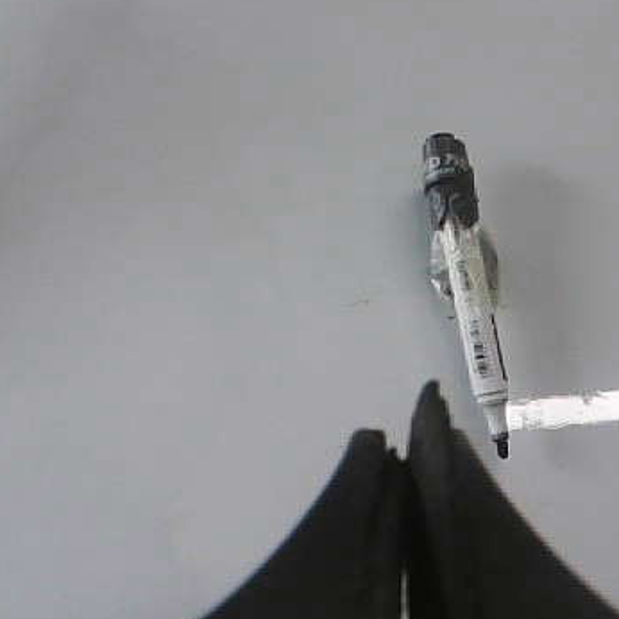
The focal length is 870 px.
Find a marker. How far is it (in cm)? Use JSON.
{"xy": [449, 178], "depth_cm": 36.1}
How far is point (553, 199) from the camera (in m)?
0.388
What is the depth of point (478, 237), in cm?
36.7
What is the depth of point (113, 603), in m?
0.358
